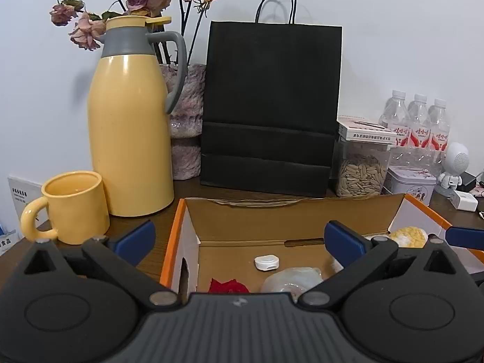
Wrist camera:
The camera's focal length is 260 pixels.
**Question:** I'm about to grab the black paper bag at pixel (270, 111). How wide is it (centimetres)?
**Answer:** Approx. 24.7 centimetres

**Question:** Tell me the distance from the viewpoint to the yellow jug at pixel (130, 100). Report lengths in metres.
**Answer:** Approx. 0.337 metres

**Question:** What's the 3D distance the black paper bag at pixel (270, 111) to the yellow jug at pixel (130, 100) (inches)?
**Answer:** Approx. 9.7 inches

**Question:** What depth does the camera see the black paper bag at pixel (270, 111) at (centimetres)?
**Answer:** Approx. 46.7 centimetres

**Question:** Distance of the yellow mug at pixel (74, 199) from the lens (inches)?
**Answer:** Approx. 11.0 inches

